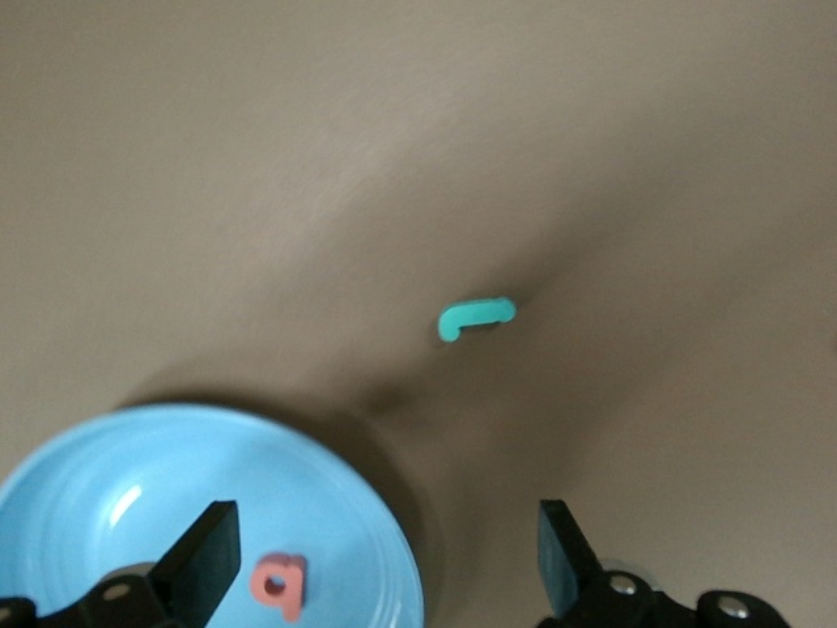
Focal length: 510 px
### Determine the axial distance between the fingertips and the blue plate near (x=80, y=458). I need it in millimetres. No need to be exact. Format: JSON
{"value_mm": 52}

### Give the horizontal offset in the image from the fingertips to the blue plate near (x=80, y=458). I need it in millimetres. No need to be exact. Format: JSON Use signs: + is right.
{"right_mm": -137}

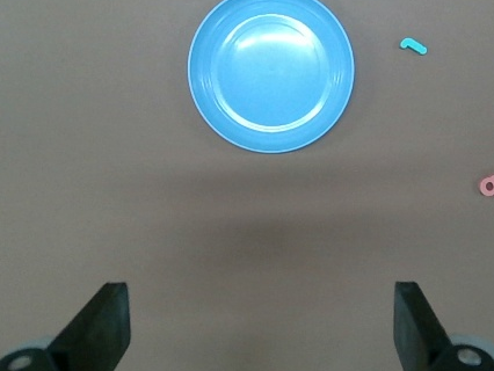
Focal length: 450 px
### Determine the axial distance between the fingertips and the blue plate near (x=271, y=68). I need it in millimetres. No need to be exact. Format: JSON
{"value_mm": 395}

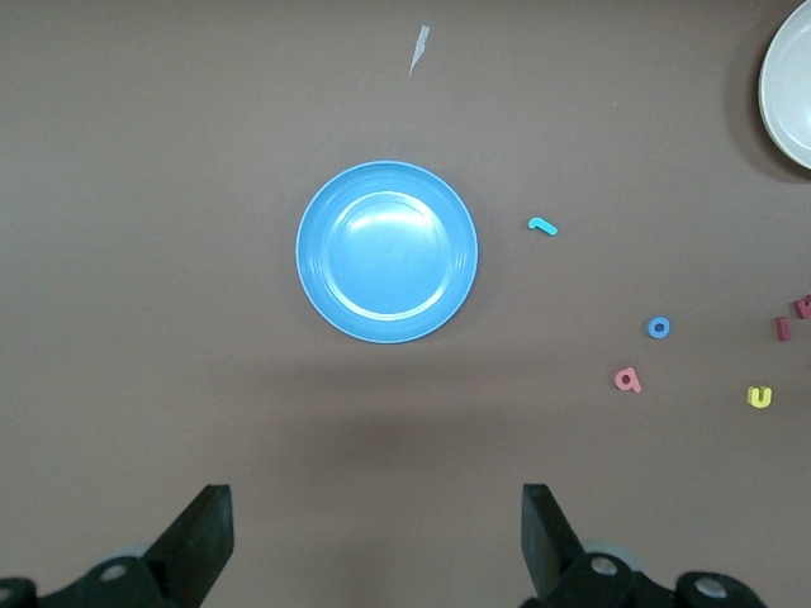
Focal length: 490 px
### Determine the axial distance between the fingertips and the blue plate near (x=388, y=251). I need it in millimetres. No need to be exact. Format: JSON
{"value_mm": 395}

